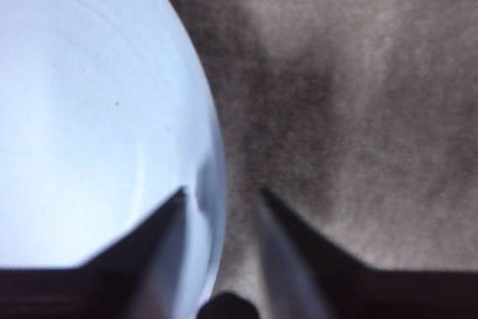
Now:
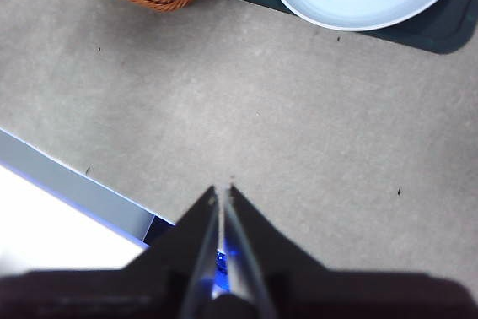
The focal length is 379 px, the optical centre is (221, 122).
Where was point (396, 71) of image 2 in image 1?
[306, 5]
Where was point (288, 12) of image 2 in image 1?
out of view
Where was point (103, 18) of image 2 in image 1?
out of view
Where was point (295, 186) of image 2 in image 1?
out of view
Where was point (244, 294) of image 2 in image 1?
on the gripper
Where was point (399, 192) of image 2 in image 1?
out of view
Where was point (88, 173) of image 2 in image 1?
out of view
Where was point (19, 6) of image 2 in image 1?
out of view
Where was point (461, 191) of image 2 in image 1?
out of view
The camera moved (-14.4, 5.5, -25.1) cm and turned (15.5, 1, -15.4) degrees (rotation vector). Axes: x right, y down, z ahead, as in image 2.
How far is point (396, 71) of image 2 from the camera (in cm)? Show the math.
Same point in image 1: (306, 5)
Lens distortion: small
With the camera's turn undone = (306, 5) rotated by (-15.5, -1, 15.4) degrees = (310, 135)
Disparity in x = 310 − 396 = -86 px
Pixels from centre = 310 − 221 = 89 px
Depth = (focal length × move right − pixels from centre × move ahead) / disparity = (379 × (-14.4) − 89 × (-25.1)) / (-86) = (-5457.6 − (-2233.9)) / (-86) = -3223.7 / (-86) = 37.5 cm
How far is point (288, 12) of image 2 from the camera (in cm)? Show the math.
Same point in image 1: out of view, so can't triangulate
Depth by eye ≈ 42.5 cm
